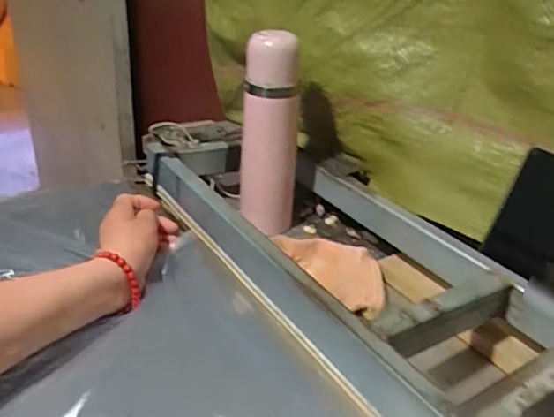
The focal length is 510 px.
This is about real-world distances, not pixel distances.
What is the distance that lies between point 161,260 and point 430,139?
0.336 m

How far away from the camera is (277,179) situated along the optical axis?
663mm

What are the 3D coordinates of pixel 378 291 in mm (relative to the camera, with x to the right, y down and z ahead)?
(108, 89, 540)

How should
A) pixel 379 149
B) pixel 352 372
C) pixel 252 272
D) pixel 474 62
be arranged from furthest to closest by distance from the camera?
pixel 379 149, pixel 474 62, pixel 252 272, pixel 352 372

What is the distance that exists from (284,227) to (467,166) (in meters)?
0.255

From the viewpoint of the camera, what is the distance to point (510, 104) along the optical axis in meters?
0.505

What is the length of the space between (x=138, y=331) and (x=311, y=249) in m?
0.215

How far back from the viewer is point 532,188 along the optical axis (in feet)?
1.626

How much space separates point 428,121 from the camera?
57.9 cm

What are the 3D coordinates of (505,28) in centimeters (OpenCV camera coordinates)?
(21.9, -17.2, 48.6)

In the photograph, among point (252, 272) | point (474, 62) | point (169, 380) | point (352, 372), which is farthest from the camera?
point (474, 62)

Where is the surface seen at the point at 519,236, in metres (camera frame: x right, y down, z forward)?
(0.241, 0.028, 0.504)

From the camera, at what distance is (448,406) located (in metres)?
0.314

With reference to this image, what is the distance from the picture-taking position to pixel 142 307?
0.499m

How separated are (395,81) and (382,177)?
0.121m

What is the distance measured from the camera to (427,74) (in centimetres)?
56.9

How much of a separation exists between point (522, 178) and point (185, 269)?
361 millimetres

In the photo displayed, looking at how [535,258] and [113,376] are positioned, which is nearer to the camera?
[113,376]

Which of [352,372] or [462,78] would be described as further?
[462,78]

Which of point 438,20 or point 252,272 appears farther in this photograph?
point 438,20

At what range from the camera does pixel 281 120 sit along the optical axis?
0.595 m

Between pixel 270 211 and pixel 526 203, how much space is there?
0.330 metres

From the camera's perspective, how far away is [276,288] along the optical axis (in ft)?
1.467
